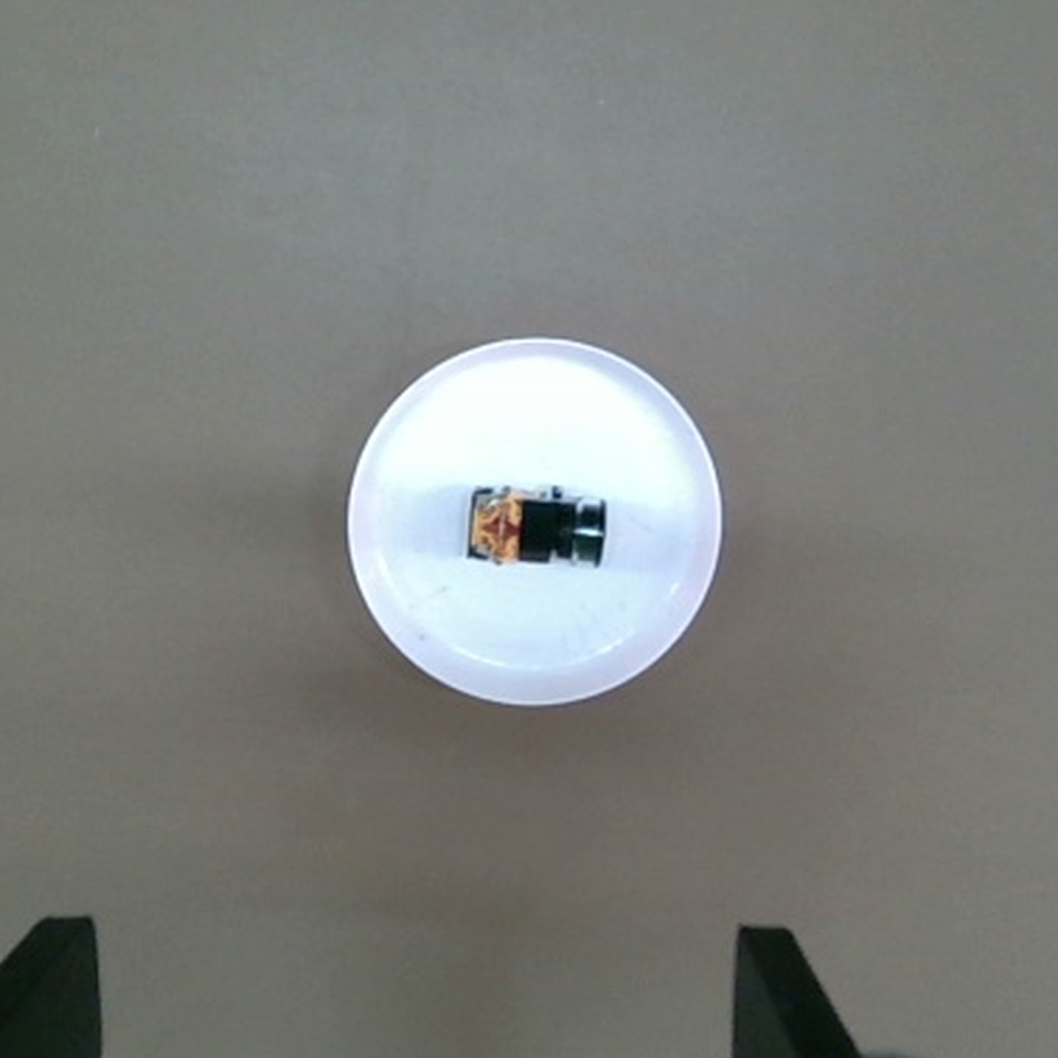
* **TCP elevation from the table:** 40 cm.
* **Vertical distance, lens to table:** 55 cm.
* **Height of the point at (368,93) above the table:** 0 cm.
